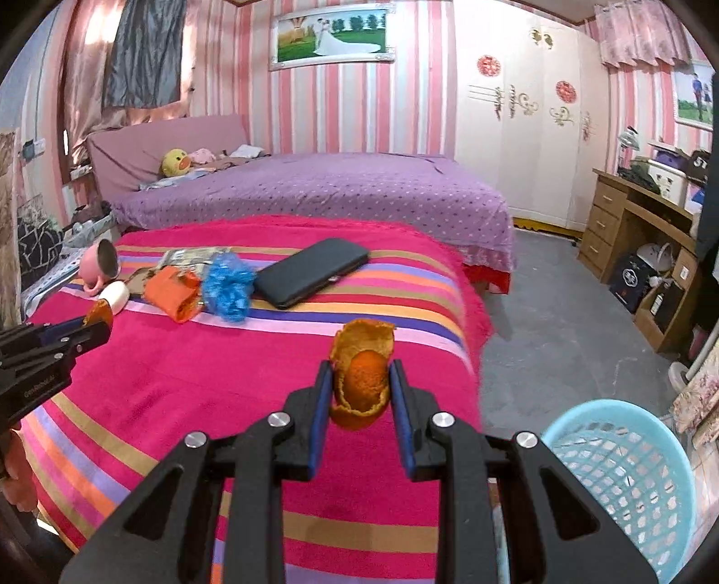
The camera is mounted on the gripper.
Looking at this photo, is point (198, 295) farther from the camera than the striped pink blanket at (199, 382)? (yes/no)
Yes
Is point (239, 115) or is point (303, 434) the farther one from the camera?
Point (239, 115)
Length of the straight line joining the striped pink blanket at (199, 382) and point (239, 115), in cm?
335.2 cm
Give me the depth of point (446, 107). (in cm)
225.0 cm
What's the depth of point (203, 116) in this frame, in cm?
196.0 cm
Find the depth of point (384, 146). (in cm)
258.5 cm
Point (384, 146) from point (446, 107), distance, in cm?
78.1 cm
